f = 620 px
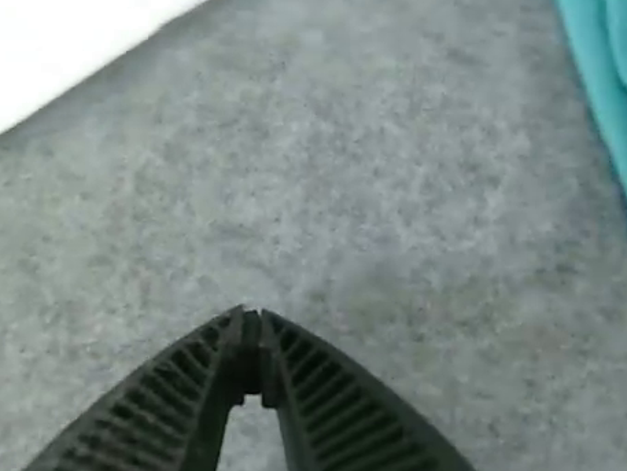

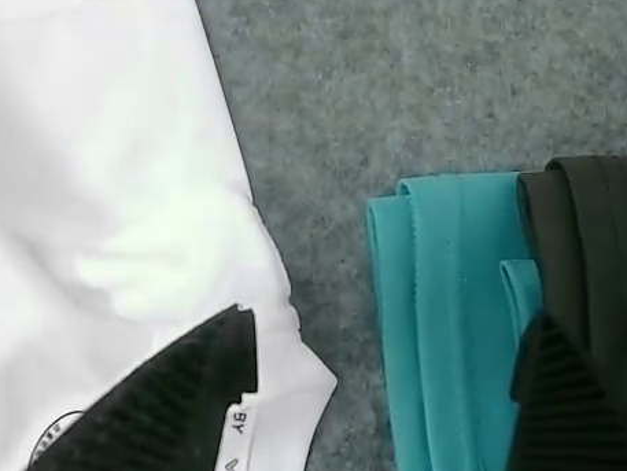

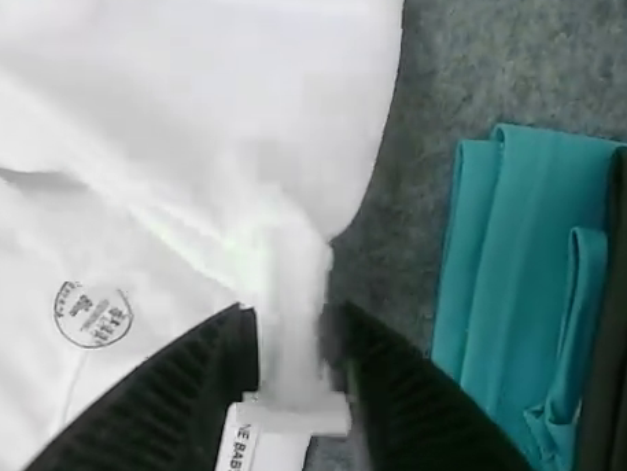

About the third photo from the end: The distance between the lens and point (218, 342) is 5 inches.
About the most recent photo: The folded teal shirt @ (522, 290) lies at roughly 8 inches from the camera.
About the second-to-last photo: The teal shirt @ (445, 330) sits 7 inches from the camera.
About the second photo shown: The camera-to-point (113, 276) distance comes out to 7 inches.
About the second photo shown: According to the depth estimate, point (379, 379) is 7 inches from the camera.
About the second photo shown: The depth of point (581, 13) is 8 inches.
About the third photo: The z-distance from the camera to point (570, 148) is 7 inches.
